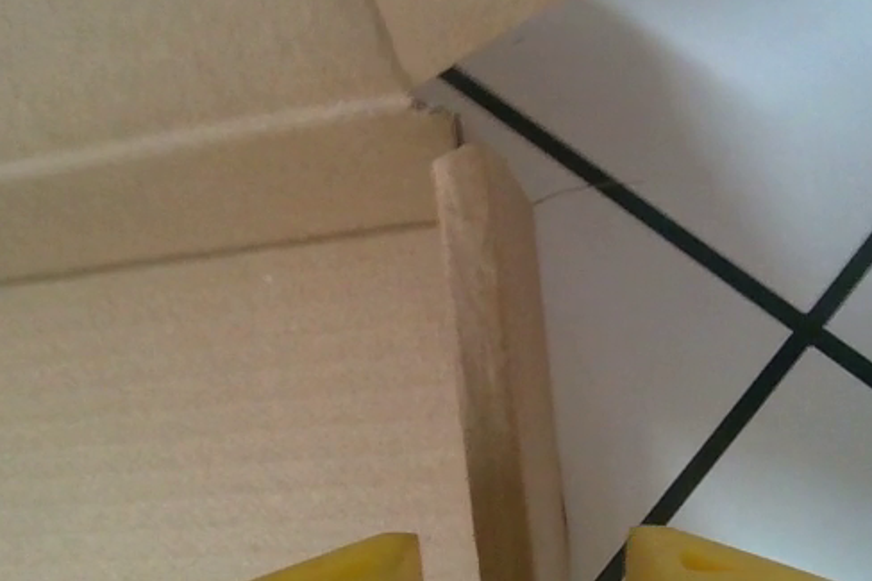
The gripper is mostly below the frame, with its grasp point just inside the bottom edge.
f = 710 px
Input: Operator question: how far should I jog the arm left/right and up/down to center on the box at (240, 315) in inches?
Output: 2.3 inches to the left and 0.2 inches up
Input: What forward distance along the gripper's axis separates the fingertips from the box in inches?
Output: 2.4 inches
